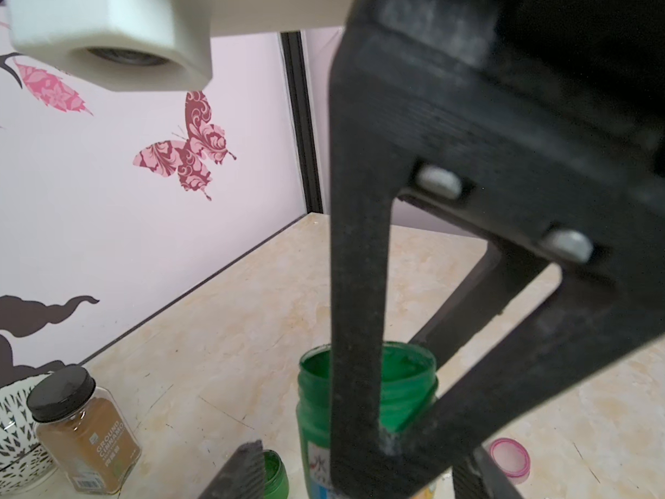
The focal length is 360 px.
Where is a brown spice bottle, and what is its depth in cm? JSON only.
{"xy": [83, 431], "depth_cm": 29.1}
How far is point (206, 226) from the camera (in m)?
0.662
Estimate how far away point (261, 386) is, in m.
0.417
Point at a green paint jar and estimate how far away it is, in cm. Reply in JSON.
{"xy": [420, 395], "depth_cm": 8.1}
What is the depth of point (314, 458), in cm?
8.2
